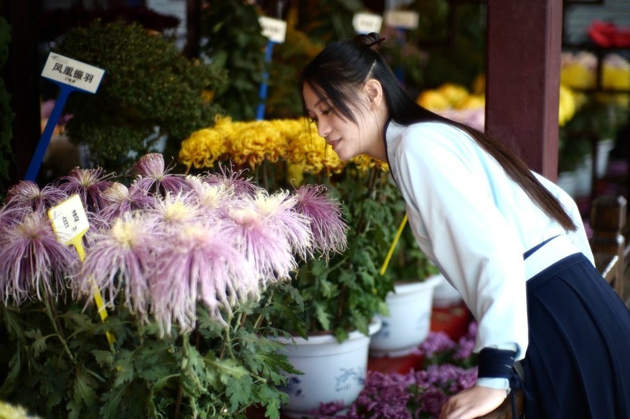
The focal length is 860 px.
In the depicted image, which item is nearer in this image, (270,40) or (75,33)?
(75,33)

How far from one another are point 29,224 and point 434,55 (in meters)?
3.88

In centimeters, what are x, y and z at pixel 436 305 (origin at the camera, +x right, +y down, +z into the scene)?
(53, 42, 378)

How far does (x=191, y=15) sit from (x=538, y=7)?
5.20ft

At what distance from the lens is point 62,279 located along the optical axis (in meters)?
1.53

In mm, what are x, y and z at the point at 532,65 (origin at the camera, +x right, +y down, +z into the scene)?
(547, -360, 2148)

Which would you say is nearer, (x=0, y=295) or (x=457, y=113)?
(x=0, y=295)

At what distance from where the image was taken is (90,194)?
1.73m

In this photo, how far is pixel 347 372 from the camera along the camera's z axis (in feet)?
8.20

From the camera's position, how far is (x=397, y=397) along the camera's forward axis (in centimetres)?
239

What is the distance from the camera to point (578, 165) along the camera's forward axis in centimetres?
533

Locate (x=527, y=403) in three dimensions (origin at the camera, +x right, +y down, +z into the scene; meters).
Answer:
(0.42, 0.39, 1.70)

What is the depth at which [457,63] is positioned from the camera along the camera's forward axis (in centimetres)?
502

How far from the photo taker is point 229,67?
3065 mm

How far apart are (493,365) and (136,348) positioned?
0.62 m

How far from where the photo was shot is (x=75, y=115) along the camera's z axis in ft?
8.49

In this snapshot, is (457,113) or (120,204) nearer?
(120,204)

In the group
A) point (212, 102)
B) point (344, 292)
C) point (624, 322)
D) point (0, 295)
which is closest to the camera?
point (0, 295)

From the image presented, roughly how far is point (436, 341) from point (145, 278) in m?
1.94

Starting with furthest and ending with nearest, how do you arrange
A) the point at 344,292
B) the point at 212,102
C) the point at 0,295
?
the point at 212,102 > the point at 344,292 > the point at 0,295

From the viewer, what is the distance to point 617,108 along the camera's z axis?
5778 millimetres

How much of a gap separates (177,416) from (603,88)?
4149 mm

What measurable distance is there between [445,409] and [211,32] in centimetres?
198
